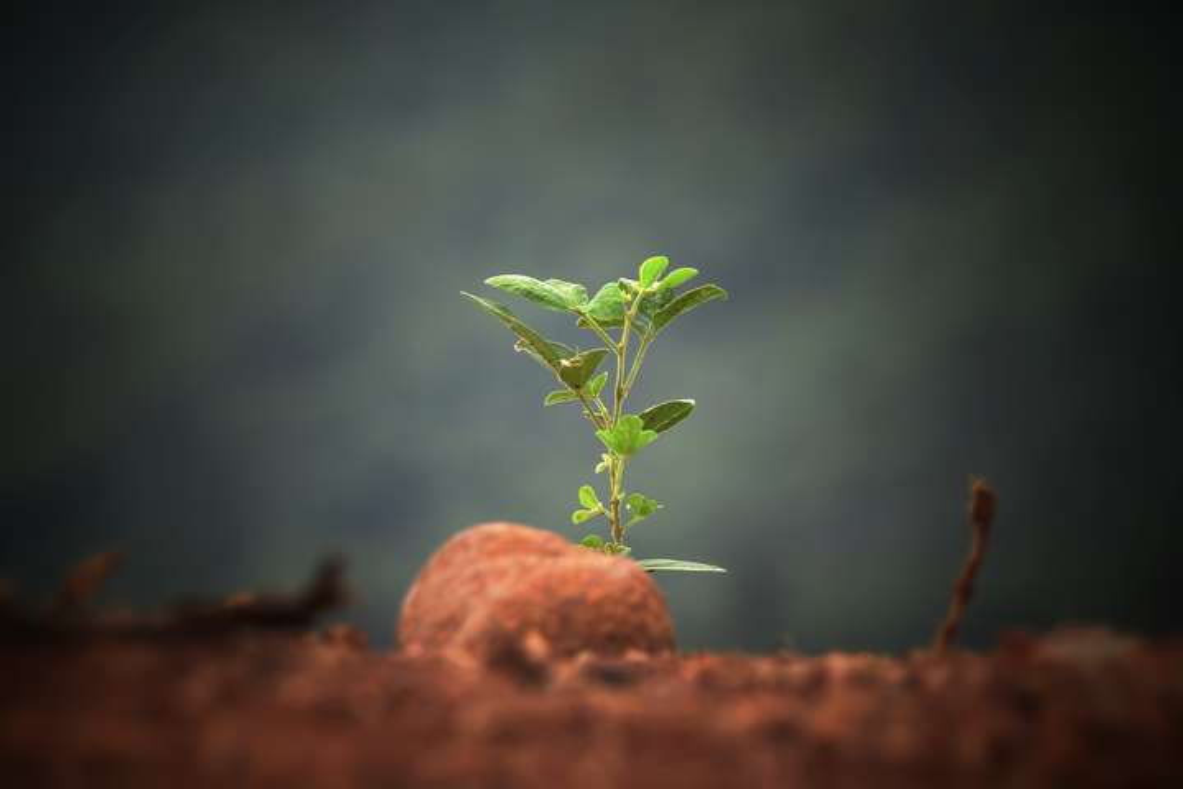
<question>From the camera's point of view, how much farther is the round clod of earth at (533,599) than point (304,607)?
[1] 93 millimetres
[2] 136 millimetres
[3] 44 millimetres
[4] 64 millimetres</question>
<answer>[3]</answer>
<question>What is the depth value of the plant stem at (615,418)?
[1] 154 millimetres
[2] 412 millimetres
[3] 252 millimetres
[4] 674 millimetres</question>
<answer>[2]</answer>
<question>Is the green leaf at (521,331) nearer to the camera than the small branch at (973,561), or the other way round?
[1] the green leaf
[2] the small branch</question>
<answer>[2]</answer>
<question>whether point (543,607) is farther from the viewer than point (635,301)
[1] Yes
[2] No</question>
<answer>[2]</answer>
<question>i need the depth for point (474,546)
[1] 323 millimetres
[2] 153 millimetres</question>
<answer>[1]</answer>
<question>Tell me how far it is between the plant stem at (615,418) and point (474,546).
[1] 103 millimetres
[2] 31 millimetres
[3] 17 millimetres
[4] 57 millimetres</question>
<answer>[1]</answer>
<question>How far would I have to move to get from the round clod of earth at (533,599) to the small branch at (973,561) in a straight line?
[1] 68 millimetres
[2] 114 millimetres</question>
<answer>[2]</answer>
